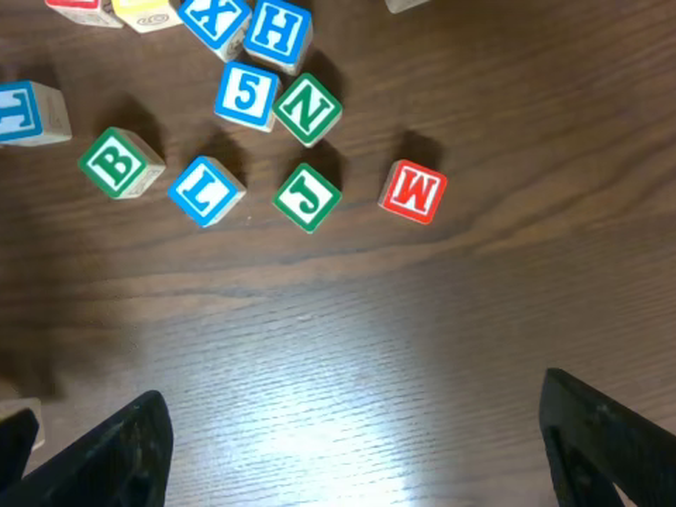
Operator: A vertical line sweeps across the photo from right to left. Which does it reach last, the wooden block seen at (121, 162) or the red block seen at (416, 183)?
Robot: the wooden block
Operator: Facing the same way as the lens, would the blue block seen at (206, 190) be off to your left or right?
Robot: left
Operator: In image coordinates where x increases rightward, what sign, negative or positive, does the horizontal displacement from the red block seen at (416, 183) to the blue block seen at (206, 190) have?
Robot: negative
